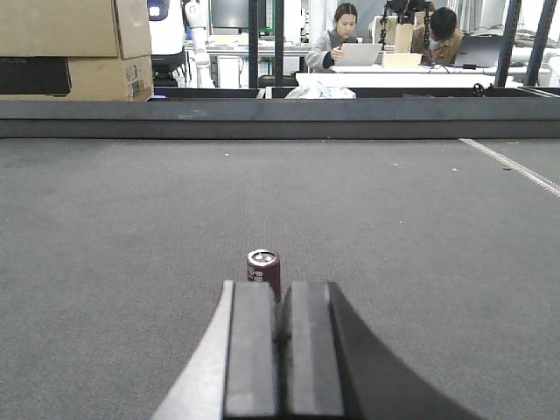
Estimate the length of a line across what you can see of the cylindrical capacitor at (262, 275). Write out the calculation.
Actual span ≈ 3.0 cm
Endpoints: (247, 275), (280, 275)
Span in the image = 280 − 247 = 33 px
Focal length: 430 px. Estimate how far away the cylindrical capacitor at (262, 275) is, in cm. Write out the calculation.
Depth = focal length × actual span ÷ span in the image = 430 × 3.0 ÷ 33 = 39.1 cm
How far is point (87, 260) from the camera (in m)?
0.45
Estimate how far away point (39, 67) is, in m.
0.88
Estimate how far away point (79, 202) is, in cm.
59.6
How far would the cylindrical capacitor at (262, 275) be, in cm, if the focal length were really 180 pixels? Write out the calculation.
Depth = focal length × actual span ÷ span in the image = 180 × 3.0 ÷ 33 = 16.4 cm
